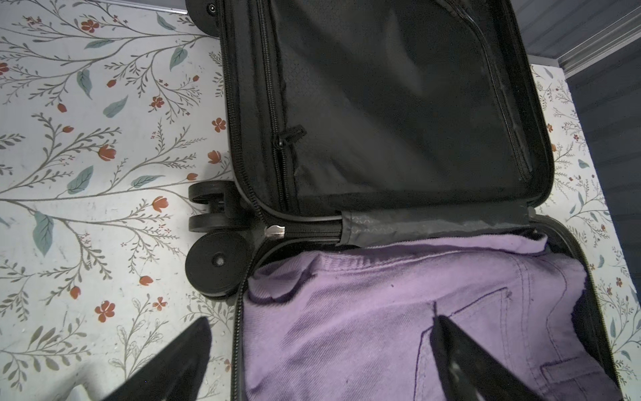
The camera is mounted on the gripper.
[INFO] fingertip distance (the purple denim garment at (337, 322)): 0.086 m
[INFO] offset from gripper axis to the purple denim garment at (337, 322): 0.014 m to the right; 0.067 m down
